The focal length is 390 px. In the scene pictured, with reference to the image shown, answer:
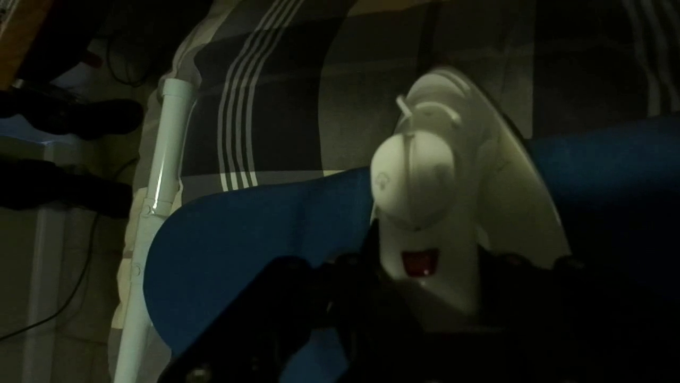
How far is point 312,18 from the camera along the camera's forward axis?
1.177 feet

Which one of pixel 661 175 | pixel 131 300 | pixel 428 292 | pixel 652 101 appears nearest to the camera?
pixel 428 292

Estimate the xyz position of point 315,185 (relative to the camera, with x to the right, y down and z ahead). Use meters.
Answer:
(-0.019, -0.006, 0.276)

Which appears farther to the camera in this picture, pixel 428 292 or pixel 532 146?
pixel 532 146

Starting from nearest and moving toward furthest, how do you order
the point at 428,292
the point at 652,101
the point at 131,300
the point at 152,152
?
the point at 428,292, the point at 652,101, the point at 131,300, the point at 152,152

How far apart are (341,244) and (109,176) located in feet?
4.424

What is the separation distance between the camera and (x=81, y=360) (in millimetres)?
1313

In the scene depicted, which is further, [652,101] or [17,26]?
[17,26]

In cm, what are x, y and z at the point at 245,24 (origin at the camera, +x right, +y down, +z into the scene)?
(-9.8, -17.1, 39.4)

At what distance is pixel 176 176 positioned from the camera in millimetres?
380

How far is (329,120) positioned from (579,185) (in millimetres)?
172

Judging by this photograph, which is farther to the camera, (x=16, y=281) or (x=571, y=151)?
(x=16, y=281)

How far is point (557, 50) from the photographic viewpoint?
242mm

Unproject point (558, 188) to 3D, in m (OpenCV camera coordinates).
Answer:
(0.116, -0.003, 0.210)

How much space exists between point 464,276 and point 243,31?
1.134 ft

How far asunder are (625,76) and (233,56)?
303 mm

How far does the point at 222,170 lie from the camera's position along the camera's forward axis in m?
0.330

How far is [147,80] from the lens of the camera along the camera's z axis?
1.345 meters

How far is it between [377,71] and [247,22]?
0.610 feet

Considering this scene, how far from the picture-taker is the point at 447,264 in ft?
0.420

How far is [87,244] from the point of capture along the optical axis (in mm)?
1354

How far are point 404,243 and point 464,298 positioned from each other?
2.6cm

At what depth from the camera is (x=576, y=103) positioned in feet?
0.760
